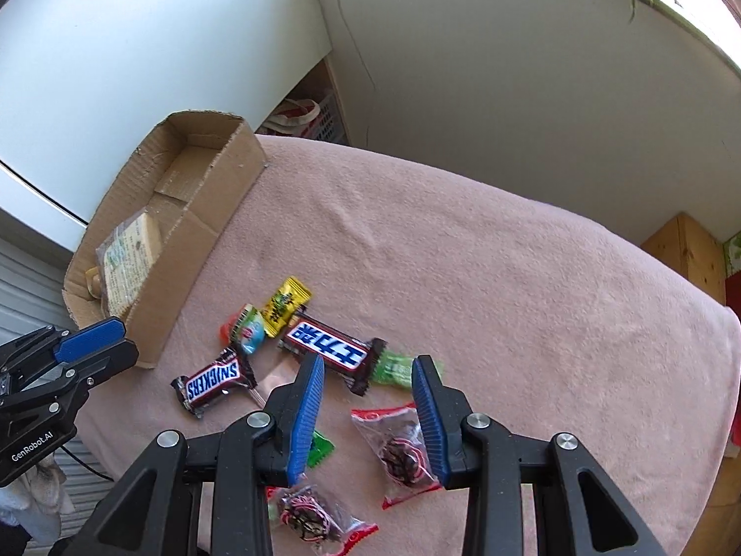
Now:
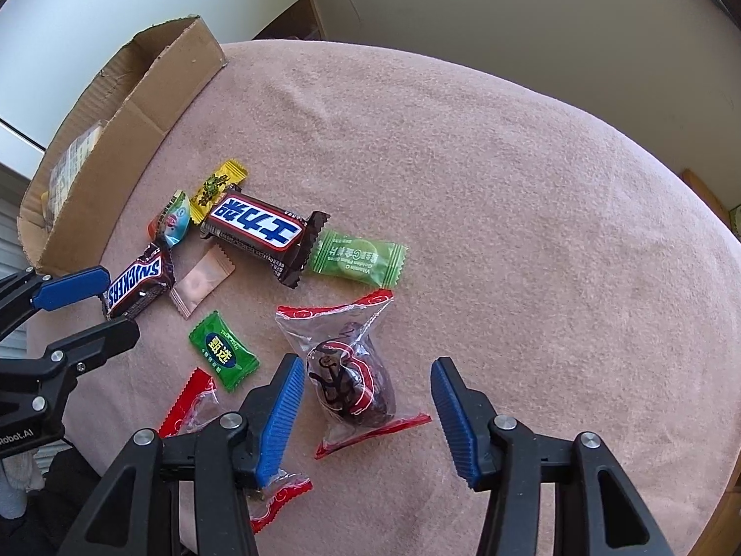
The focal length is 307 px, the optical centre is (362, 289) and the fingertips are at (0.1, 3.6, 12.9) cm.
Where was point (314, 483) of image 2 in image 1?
[379, 527]
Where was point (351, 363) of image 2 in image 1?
[411, 451]
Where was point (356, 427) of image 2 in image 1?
[412, 489]
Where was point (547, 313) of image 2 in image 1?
[541, 402]
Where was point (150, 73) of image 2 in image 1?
[205, 182]
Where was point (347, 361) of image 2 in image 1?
[408, 451]
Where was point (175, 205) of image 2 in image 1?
[248, 318]
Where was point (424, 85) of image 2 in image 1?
[453, 212]
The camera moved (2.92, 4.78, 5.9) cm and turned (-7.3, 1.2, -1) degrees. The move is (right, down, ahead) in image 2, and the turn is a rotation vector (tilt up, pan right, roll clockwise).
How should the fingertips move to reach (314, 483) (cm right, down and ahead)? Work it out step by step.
In image 1: (379, 527)
Lens distortion: too large to triangulate
Depth by eye ~ 14.0 cm
Right of the camera ~ -2.6 cm
Down from the camera ~ 10.5 cm
From the fingertips = (right, down, depth) - fingertips = (-2.6, 10.5, 14.0) - (0.1, 3.6, 12.9) = (-2.7, 6.9, 1.1) cm
Between the fingers? no
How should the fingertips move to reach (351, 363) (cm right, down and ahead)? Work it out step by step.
In image 1: (411, 451)
Lens distortion: too large to triangulate
Depth by eye ~ 11.9 cm
Right of the camera = (x - centre x) * depth / focal length = (351 - 362) * 11.9 / 307 = -0.4 cm
Down from the camera = (y - centre y) * depth / focal length = (363 - 289) * 11.9 / 307 = 2.9 cm
From the fingertips = (right, down, depth) - fingertips = (-0.4, 2.9, 11.9) - (0.1, 3.6, 12.9) = (-0.5, -0.7, -1.0) cm
Between the fingers? yes
